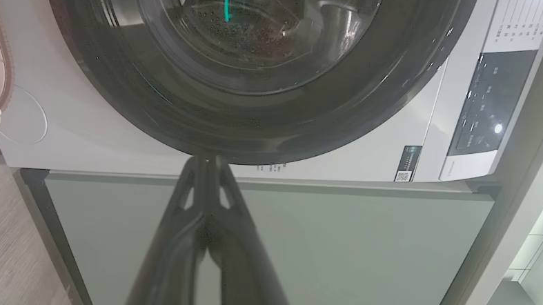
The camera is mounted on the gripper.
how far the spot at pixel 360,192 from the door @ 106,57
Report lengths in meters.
0.456 m
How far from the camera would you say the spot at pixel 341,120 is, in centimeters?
Around 47.9 cm.
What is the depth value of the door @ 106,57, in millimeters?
Looks like 415 mm.
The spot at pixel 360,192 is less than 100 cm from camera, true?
yes
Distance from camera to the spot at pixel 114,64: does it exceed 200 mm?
yes
